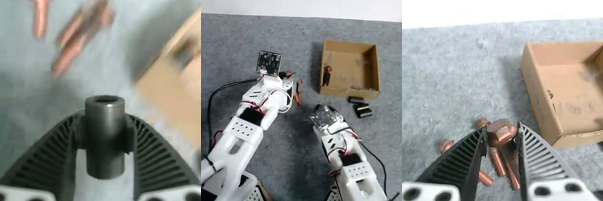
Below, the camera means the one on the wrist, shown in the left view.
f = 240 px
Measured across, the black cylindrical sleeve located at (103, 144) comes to 0.7 inches.
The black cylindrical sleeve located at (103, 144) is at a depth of 4.4 inches.
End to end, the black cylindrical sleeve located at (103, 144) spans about 1.5 inches.
